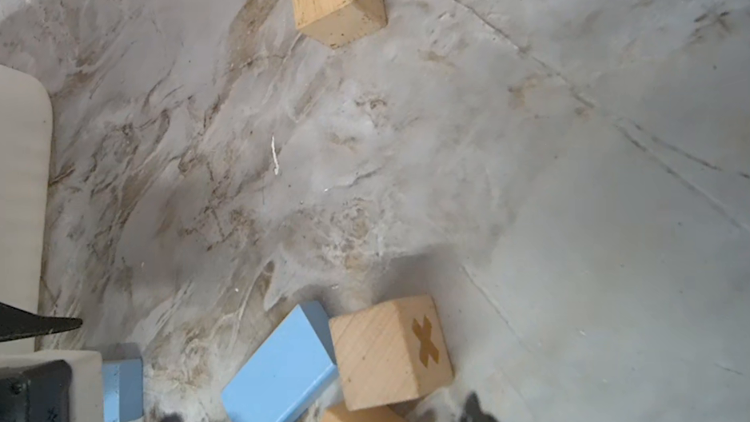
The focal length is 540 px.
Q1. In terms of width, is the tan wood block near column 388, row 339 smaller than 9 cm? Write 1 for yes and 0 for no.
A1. 1

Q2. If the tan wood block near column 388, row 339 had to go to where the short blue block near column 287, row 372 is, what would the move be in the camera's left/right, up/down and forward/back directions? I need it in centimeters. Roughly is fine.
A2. left 4 cm, down 3 cm and forward 4 cm

